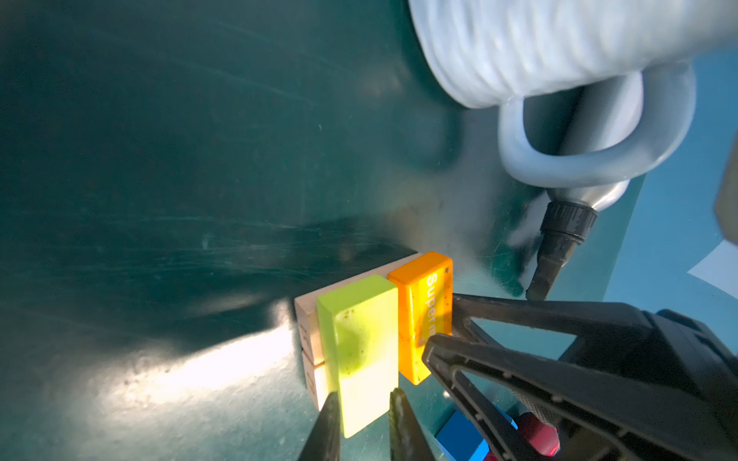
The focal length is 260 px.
Query: how far is the point at x=66, y=372 from the yellow-green bar near x=359, y=335 in real life
Result: Roughly 3.4 inches.
Query: what depth is the point at x=66, y=372 at
Result: The point at x=66, y=372 sits about 2.9 inches away.
Query: Tell me the distance from the viewpoint to the yellow-green bar near x=359, y=335.
Result: Approximately 3.9 inches.
Query: which is nearer, the point at x=310, y=92 or the point at x=456, y=314
Result: That's the point at x=310, y=92.
Query: Which of the point at x=581, y=263 and the point at x=338, y=192 is at the front, depth-wise?
Result: The point at x=338, y=192 is the nearer one.
Query: From this vantage point, how far off is the point at x=508, y=60?
Result: It's 3.6 inches away.
Query: Estimate the true distance between the point at x=508, y=60 and the point at x=310, y=92.
Result: About 2.8 inches, straight-line.
